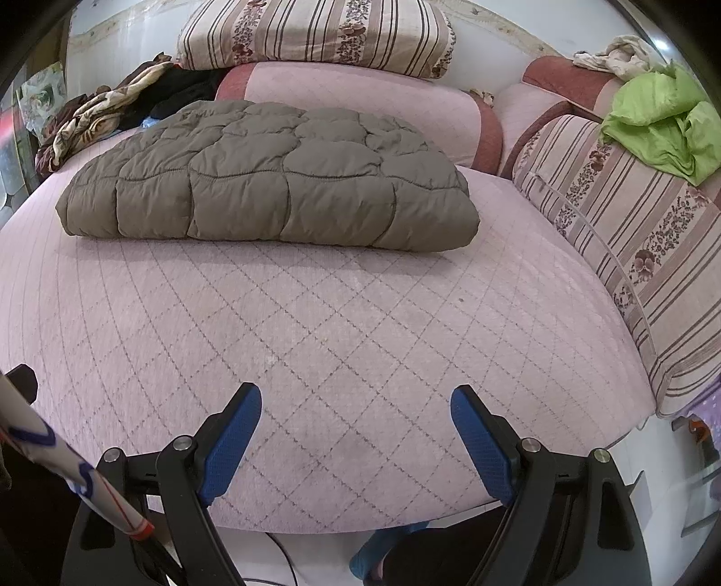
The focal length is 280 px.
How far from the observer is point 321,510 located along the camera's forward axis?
0.142 metres

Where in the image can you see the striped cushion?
(631, 235)

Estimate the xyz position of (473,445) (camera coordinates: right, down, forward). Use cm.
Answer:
(4.3, 5.0, 8.7)

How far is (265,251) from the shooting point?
273 millimetres

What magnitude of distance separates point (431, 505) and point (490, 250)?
33.9cm

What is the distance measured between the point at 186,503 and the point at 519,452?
94 mm

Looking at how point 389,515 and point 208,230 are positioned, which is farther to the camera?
point 208,230

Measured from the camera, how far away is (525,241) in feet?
1.375

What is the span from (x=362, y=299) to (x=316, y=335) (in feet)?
0.198

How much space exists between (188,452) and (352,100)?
72.3cm

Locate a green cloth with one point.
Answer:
(663, 117)

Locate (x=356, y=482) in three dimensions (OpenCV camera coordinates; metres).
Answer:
(-0.001, 0.112, 0.156)

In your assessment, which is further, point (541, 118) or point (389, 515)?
point (541, 118)

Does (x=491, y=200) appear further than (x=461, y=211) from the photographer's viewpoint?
Yes

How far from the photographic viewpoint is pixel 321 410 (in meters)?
0.178

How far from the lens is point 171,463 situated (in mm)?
56

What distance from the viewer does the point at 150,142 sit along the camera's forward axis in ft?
0.729

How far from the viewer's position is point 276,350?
0.199 m

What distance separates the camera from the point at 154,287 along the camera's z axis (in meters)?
0.211
